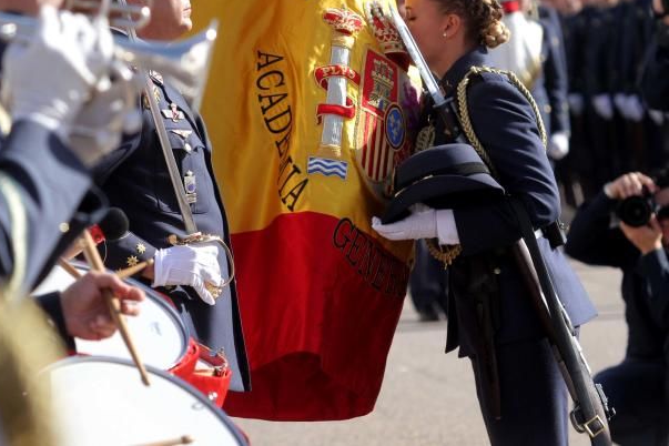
Camera distance of the drumstick seen at 114,306?
1) 3.8 meters
2) 2.3 meters
Answer: 1
Sanity check: how long is the snare drum seen at 142,326 really?
1) 0.3 meters
2) 0.6 meters
Answer: 1
